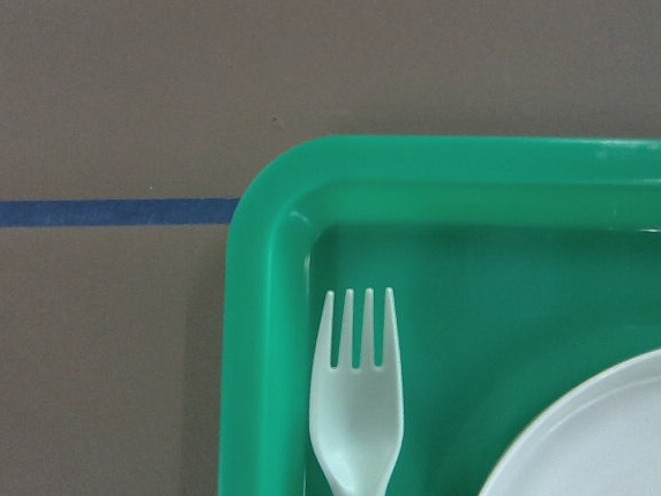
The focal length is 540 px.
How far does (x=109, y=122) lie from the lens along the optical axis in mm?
201

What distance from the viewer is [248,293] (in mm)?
164

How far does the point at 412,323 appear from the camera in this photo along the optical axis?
0.637 feet

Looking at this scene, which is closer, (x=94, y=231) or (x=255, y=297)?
(x=255, y=297)

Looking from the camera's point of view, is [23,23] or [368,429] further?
[23,23]

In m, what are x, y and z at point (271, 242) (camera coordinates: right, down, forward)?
(-0.018, -0.002, 0.166)

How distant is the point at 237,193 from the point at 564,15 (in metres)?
0.14

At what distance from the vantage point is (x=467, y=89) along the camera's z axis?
20.0 centimetres

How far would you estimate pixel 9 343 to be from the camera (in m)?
0.20

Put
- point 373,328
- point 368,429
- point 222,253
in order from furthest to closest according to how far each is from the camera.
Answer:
point 222,253 > point 373,328 > point 368,429

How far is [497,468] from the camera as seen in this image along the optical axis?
0.17m

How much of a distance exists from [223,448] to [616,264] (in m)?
0.15

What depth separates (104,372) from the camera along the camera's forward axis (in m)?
0.20

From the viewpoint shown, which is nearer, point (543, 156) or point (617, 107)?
point (543, 156)

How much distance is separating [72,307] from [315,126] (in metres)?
0.11

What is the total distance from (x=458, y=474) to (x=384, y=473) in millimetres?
58

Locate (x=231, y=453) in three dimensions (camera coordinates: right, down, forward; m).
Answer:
(-0.030, 0.062, 0.162)

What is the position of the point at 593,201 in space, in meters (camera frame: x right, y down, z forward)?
(0.086, -0.015, 0.177)

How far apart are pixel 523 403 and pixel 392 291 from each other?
0.06 m

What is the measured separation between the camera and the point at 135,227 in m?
0.20

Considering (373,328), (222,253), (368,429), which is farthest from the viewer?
(222,253)

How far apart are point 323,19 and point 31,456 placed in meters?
0.20

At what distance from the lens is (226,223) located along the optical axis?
198 millimetres
